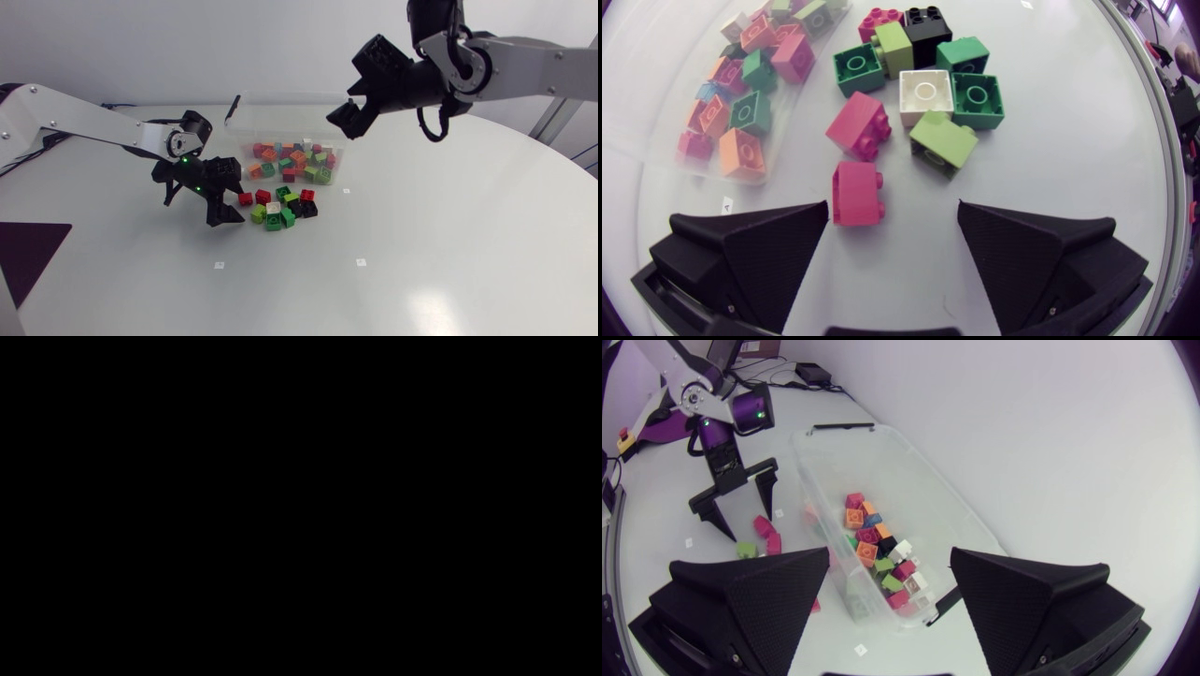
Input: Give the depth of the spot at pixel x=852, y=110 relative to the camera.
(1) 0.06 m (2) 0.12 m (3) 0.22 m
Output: 2
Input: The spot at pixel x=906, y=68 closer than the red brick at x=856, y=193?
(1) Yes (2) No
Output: 2
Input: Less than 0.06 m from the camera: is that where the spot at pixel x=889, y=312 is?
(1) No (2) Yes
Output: 1
